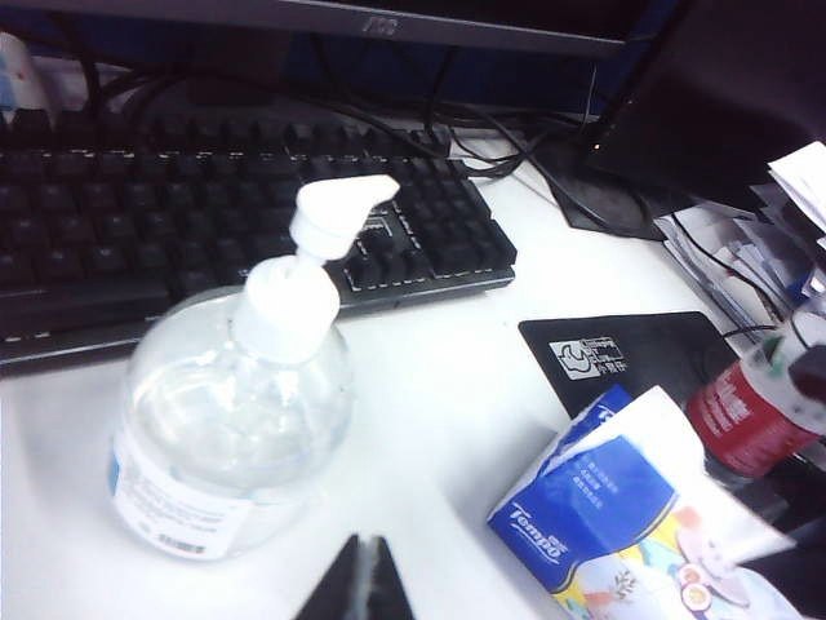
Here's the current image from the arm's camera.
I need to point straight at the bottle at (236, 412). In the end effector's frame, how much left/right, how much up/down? Move the gripper 54 mm left and 45 mm down.
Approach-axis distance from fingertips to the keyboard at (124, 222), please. Approx. 203 mm.
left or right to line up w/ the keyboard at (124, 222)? Left, judging by the image.
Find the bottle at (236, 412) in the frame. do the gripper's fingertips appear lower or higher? In the frame, the gripper's fingertips appear lower than the bottle at (236, 412).
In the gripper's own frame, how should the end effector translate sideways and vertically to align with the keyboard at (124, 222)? You'd move 137 mm left and 21 mm down.
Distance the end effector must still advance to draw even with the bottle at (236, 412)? 90 mm or so.
